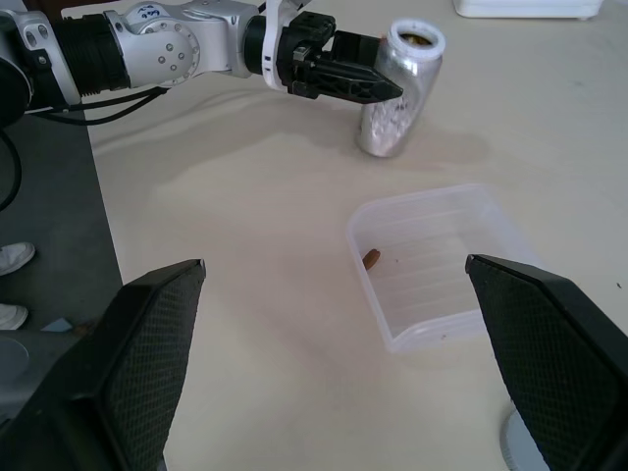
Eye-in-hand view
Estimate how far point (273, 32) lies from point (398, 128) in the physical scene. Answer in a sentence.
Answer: The distance separating point (398, 128) and point (273, 32) is roughly 0.13 m.
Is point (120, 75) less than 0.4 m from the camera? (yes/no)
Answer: yes
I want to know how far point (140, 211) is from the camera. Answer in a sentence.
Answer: The range from the camera to point (140, 211) is 0.33 m.
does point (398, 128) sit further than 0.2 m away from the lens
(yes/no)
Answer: yes
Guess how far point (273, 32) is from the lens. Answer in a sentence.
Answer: The distance from the camera to point (273, 32) comes out to 0.30 m.
